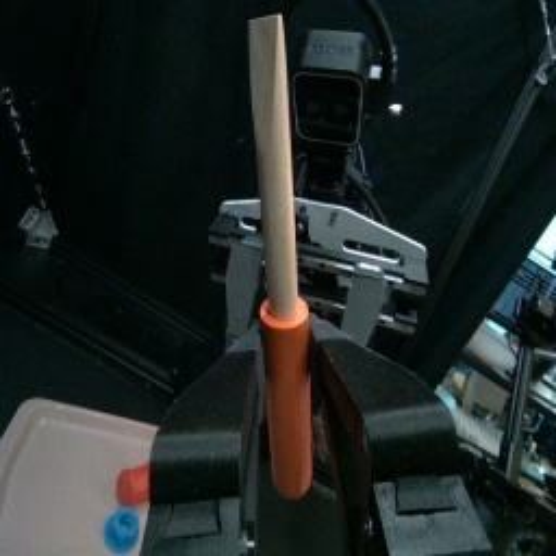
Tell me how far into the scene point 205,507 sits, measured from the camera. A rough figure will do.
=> Its depth is about 7cm.
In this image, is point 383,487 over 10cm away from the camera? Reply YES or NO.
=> NO.
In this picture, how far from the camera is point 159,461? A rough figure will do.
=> 7cm, roughly.
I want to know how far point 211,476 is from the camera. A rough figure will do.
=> The camera is 7cm from point 211,476.
